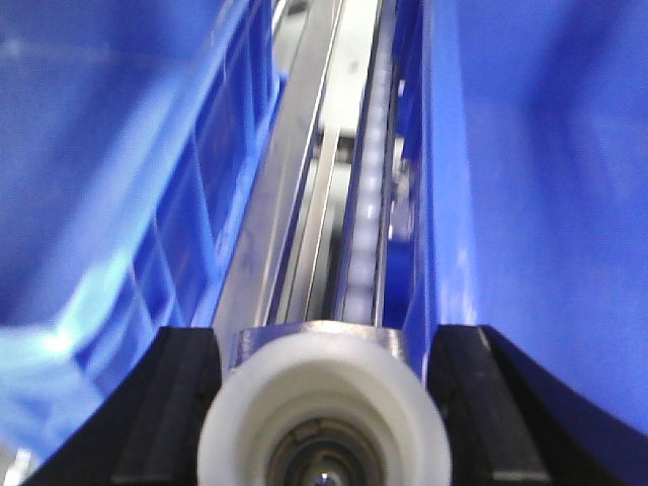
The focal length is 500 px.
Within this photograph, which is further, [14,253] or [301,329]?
[14,253]

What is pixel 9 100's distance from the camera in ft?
1.665

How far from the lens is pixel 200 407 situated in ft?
0.285

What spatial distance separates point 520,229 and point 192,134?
0.300 metres

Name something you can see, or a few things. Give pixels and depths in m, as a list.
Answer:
- roller rail [367, 203]: 0.480 m

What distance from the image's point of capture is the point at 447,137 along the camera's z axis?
0.250 meters

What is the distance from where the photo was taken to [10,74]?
1.733ft

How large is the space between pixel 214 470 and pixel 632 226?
0.474m

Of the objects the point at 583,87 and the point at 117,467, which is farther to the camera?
the point at 583,87

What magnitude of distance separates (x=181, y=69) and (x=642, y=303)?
49.2 centimetres

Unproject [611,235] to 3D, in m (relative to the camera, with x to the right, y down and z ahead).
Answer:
(0.252, 0.007, 0.441)

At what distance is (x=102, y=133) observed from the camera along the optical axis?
0.488 m

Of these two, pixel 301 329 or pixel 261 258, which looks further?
pixel 261 258

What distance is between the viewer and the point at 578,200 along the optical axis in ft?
1.512

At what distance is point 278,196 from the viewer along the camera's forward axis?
1.390 ft

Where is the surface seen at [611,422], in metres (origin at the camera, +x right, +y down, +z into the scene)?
(0.041, 0.028, 0.072)

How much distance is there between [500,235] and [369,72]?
27.7 centimetres

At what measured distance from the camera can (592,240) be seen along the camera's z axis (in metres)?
0.436
